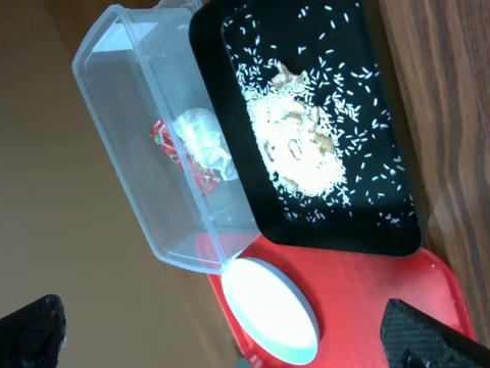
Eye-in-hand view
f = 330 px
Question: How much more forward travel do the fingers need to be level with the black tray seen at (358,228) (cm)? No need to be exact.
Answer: 22 cm ahead.

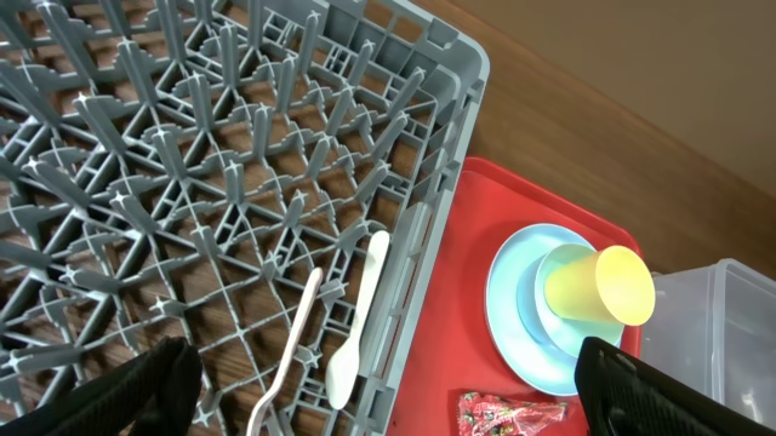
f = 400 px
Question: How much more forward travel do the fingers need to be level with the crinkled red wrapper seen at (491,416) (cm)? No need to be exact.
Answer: 19 cm ahead.

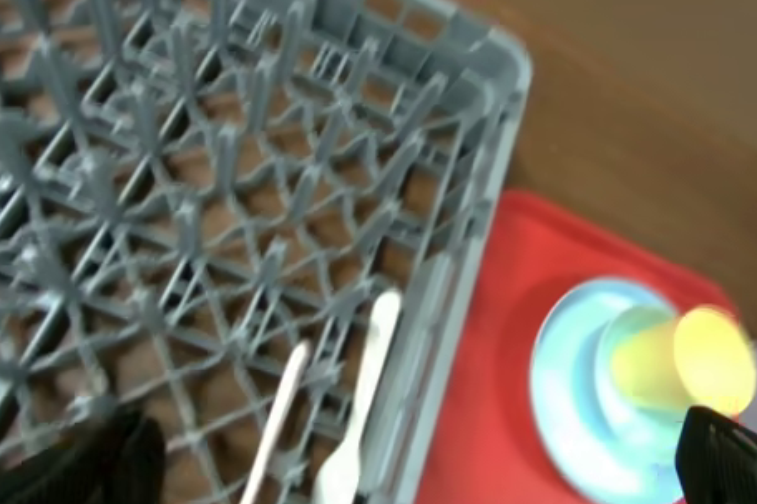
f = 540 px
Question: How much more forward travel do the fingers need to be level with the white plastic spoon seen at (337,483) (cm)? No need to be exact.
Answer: 16 cm ahead.

